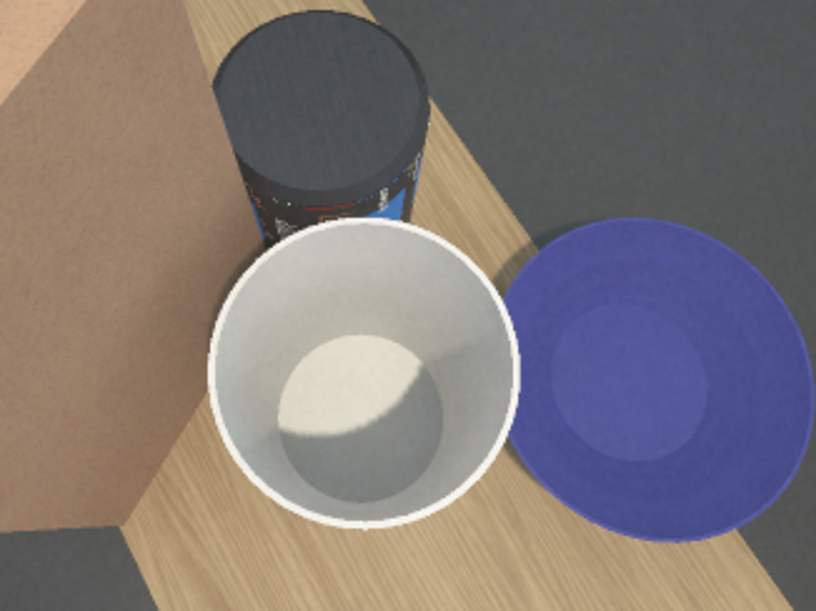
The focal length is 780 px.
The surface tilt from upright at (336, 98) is 90°.
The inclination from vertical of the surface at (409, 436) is 90°.
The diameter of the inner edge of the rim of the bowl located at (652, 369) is 12.5 centimeters.
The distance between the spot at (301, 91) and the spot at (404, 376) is 13.7 centimeters.
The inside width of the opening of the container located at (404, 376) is 8.1 centimeters.
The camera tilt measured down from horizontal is 75°.
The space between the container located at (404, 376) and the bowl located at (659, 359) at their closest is 1.3 centimeters.
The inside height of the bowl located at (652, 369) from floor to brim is 2.7 centimeters.
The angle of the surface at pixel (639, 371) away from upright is 90°.
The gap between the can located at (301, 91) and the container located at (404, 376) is 1.3 centimeters.
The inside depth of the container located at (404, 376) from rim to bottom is 12.3 centimeters.
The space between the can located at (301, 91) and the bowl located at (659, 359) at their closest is 4.9 centimeters.
